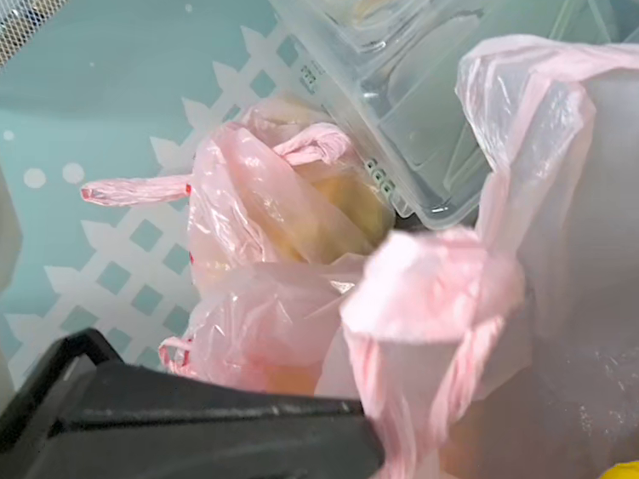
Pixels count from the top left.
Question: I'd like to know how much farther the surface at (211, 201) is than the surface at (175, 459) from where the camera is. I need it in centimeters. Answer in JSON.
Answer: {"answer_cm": 34}

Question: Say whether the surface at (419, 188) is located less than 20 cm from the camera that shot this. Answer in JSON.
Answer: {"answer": false}

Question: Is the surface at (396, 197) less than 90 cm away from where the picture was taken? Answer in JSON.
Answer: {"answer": true}

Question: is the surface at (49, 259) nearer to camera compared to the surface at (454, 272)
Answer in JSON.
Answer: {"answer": false}

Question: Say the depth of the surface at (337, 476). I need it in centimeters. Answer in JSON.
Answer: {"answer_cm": 15}

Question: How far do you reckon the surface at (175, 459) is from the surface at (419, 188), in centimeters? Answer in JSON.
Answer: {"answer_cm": 28}

